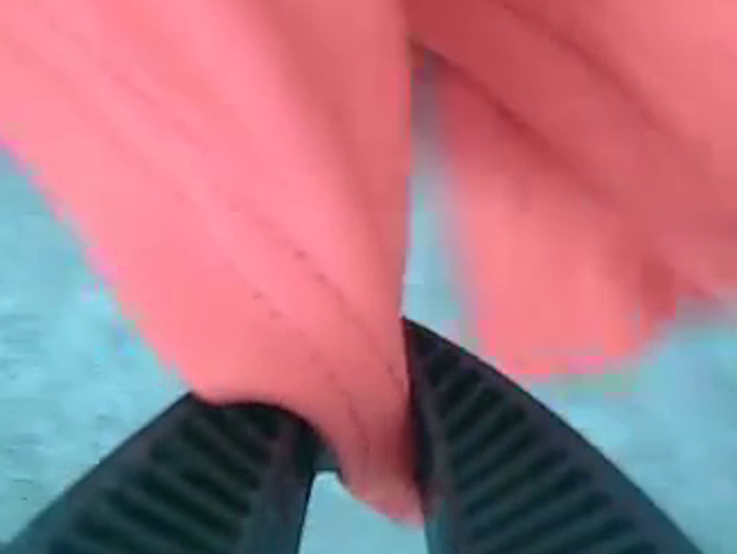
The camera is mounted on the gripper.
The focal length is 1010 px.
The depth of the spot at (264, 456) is 4.3 inches.
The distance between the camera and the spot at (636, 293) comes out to 8.8 inches.
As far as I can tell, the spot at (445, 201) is 8.6 inches from the camera.
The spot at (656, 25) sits 7.6 inches from the camera.
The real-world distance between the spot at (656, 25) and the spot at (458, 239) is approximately 2.5 inches.
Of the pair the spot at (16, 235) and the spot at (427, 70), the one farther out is the spot at (16, 235).
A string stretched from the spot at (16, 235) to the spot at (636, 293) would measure 5.5 inches.
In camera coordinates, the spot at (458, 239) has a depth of 8.8 inches.
